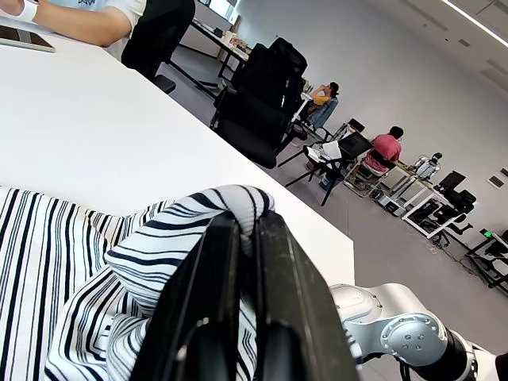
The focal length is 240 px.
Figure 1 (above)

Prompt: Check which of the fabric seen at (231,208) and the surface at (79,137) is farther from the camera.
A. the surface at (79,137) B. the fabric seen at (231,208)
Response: A

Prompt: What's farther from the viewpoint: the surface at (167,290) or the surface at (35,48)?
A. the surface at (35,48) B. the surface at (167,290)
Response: A

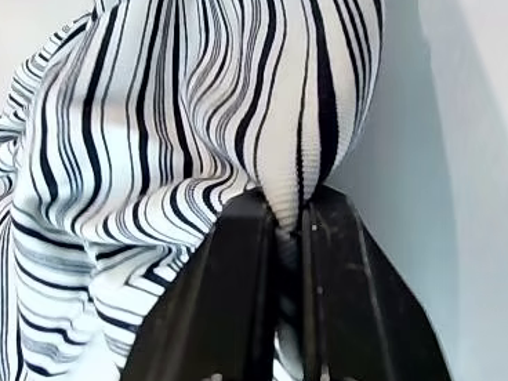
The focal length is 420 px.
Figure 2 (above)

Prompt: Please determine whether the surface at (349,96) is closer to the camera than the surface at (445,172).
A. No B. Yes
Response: B

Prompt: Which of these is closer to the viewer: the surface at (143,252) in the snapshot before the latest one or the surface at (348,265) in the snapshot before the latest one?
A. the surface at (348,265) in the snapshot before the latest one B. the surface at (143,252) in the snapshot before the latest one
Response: B

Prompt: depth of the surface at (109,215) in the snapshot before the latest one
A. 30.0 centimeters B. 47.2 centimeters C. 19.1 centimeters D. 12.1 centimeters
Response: A

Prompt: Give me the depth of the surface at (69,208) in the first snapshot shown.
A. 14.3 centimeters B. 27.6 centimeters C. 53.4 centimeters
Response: B

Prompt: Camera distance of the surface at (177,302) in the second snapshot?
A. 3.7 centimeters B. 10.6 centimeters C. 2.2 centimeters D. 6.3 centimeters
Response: D

